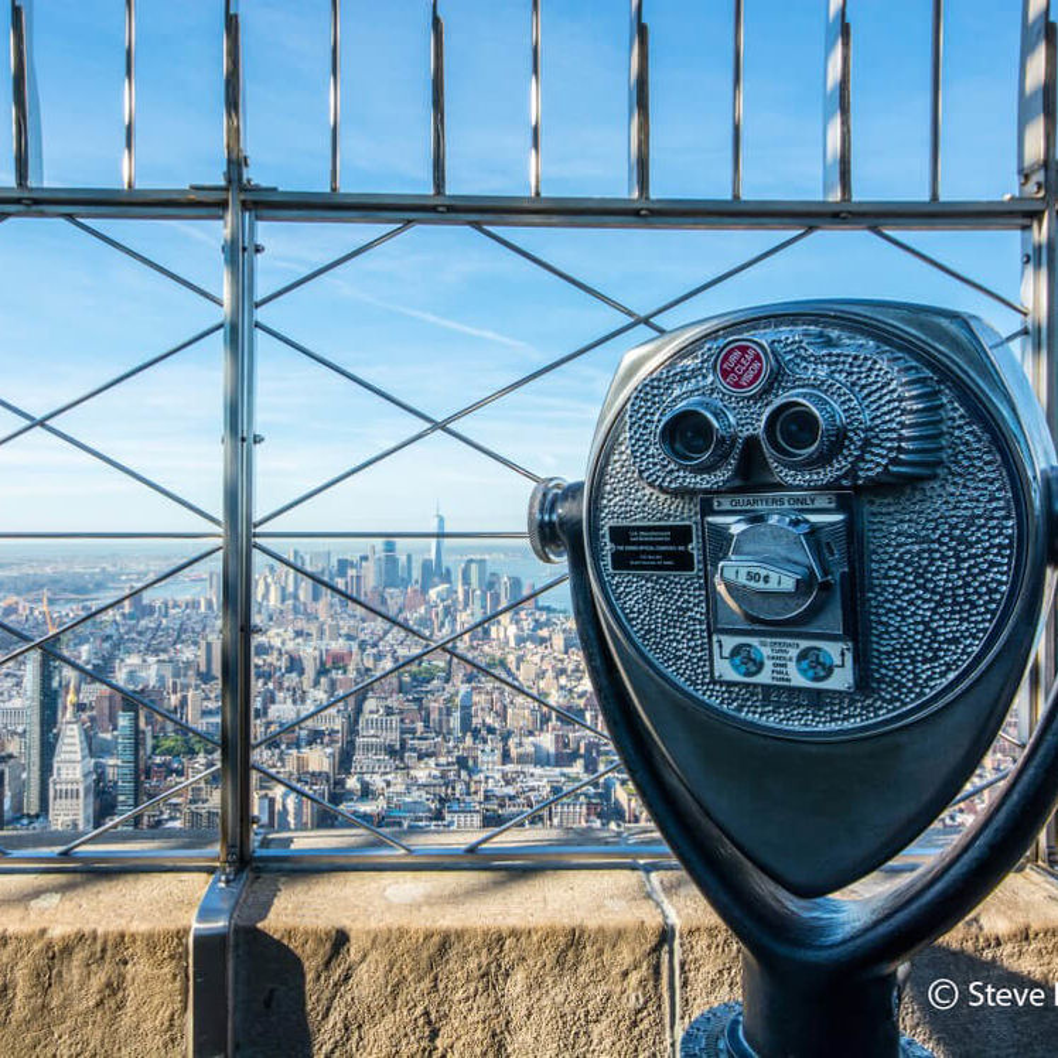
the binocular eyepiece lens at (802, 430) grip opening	50 mm
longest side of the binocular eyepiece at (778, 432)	116 mm
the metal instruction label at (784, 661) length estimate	87 mm
